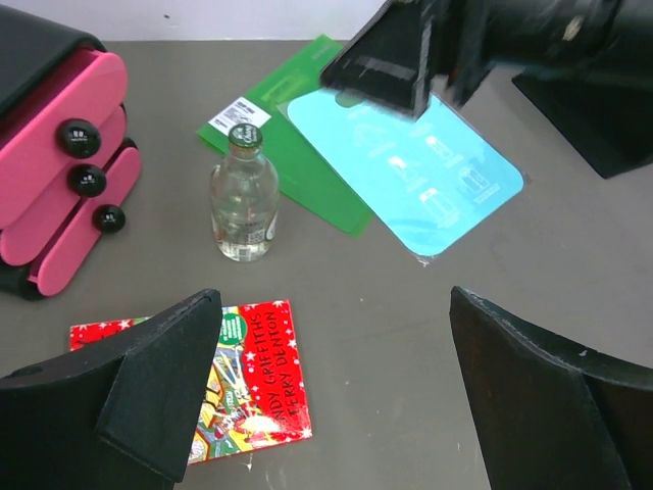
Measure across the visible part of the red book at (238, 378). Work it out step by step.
True size ≈ 12.9 cm
Edges: (226, 308), (251, 451)
Size in the image = √((251 − 226)² + (451 − 308)²) = 145 px
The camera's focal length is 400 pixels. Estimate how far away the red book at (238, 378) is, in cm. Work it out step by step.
Distance = focal length × true size ÷ size in the image = 400 × 12.9 ÷ 145 = 35.6 cm
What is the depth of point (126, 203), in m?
0.452
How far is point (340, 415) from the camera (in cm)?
38.1
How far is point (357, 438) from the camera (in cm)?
37.3
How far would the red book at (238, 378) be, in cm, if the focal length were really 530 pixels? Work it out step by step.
Distance = focal length × true size ÷ size in the image = 530 × 12.9 ÷ 145 = 47.2 cm
